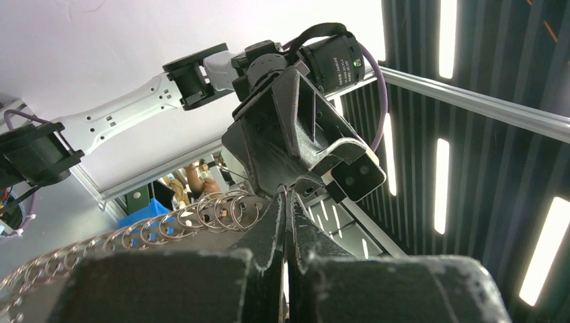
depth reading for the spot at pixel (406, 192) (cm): 340
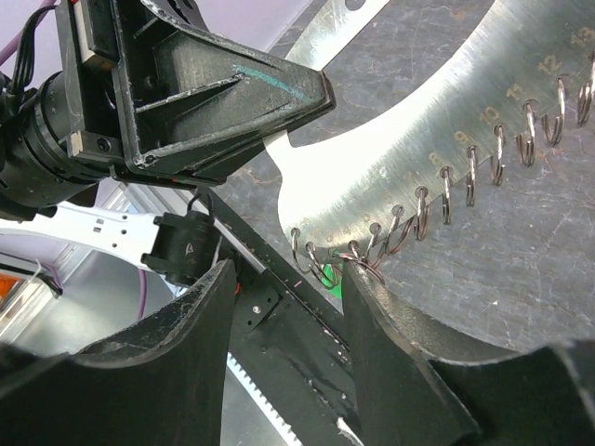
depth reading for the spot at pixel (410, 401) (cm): 6
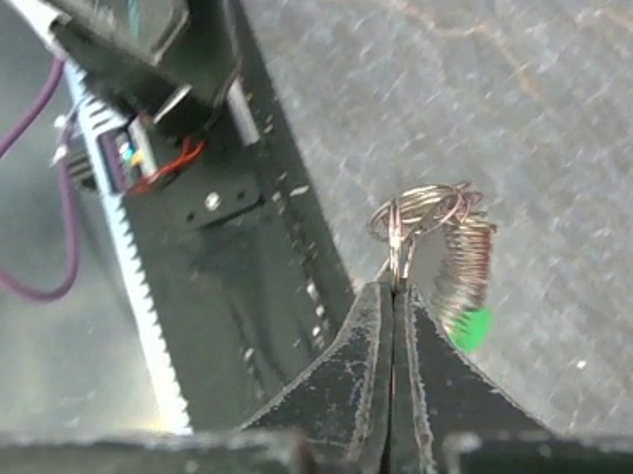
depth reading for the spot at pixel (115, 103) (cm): 48
